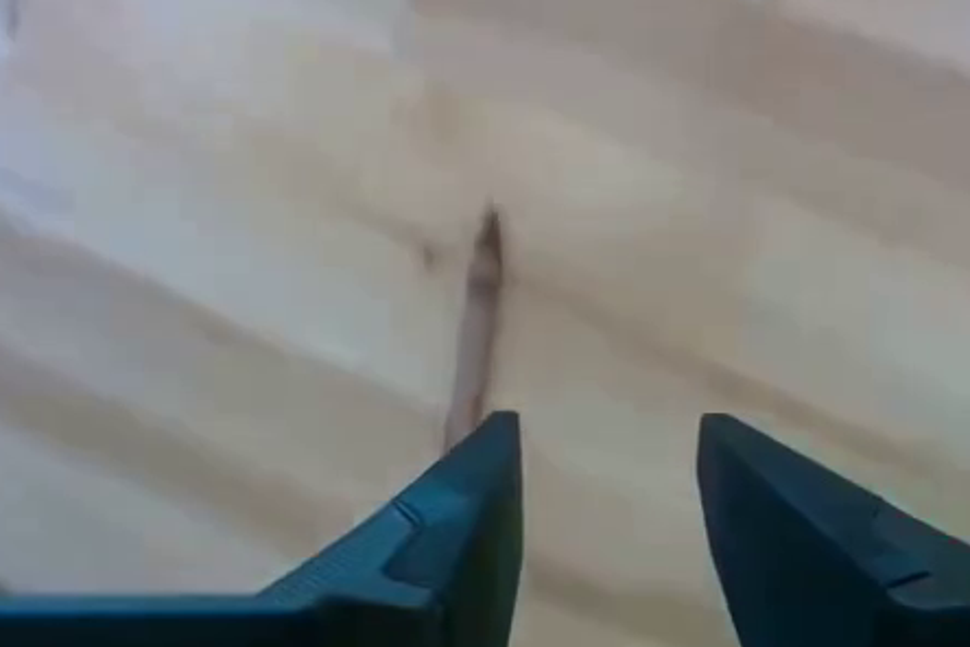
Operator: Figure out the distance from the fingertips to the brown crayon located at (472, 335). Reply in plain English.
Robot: It measures 0.108 m.
